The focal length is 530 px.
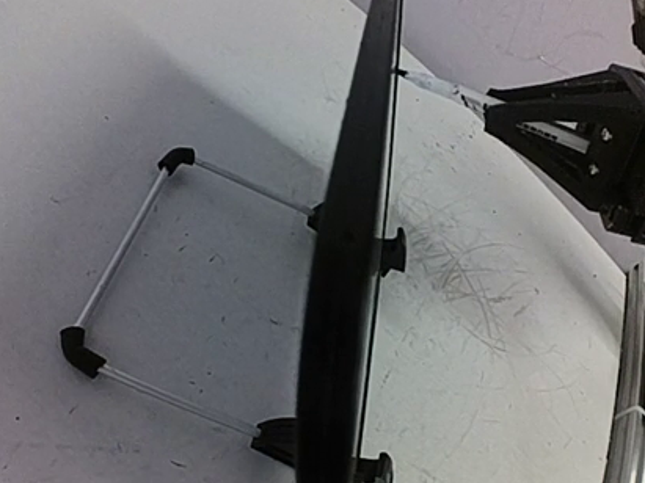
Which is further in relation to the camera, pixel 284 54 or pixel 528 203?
pixel 528 203

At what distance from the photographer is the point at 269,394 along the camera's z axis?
0.869 ft

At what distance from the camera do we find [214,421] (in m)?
0.241

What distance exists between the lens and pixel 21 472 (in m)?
0.179

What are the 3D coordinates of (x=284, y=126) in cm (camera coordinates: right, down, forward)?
(-3.0, -9.0, 41.2)

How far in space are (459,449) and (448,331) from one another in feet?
0.293

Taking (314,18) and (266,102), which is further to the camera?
(314,18)

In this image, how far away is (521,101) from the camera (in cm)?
26.1

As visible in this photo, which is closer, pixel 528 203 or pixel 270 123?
pixel 270 123

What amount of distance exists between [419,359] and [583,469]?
6.88 inches

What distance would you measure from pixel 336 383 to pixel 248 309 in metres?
0.233

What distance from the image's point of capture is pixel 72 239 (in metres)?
0.256

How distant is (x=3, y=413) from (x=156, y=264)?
0.374 ft

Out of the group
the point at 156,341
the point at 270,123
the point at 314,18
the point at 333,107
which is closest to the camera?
the point at 156,341

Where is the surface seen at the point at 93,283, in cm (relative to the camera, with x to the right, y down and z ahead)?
(-11.4, 2.1, 24.9)

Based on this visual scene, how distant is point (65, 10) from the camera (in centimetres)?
35.8

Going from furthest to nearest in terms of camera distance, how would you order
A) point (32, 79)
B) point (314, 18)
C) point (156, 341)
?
point (314, 18) > point (32, 79) > point (156, 341)

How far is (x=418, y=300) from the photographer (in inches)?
14.65

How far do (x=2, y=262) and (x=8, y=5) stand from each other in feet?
0.750

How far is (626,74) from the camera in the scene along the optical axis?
0.832ft

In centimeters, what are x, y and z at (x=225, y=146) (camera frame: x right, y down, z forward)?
(-6.7, -6.6, 36.2)

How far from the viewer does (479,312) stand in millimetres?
402

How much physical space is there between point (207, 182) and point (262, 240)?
51mm
